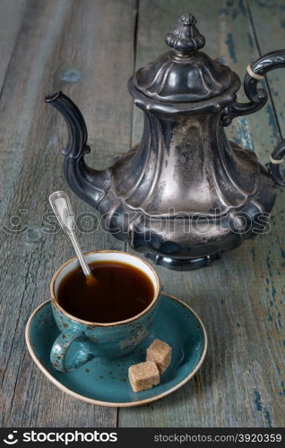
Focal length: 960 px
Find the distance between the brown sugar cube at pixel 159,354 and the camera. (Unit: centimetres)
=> 74.4 cm
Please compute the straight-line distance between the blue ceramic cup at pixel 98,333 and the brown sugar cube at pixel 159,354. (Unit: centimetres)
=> 5.8 cm
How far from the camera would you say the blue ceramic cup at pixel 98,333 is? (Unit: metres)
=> 0.715 m
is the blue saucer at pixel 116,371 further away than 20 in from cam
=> yes
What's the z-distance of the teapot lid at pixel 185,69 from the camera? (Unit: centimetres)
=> 77.7 cm
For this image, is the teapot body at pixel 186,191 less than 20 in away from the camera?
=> no
